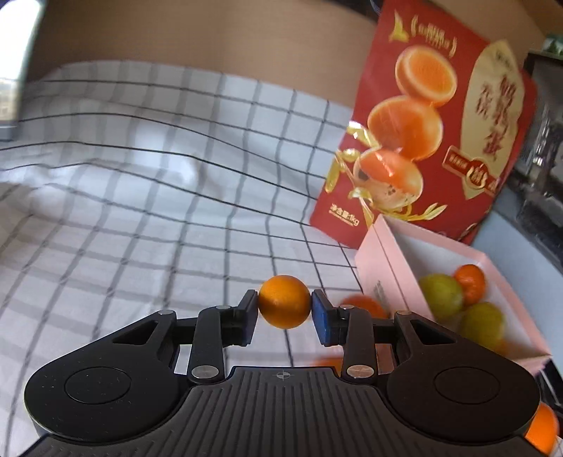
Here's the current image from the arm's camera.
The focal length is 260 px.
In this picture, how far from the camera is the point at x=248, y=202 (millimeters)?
~307 mm

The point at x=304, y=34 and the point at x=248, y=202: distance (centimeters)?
~23.1 cm

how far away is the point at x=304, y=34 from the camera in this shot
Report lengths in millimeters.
~265 mm

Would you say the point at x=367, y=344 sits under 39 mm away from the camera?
No

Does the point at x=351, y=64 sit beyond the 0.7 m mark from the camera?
No

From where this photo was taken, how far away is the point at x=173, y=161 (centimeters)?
~26.1 cm

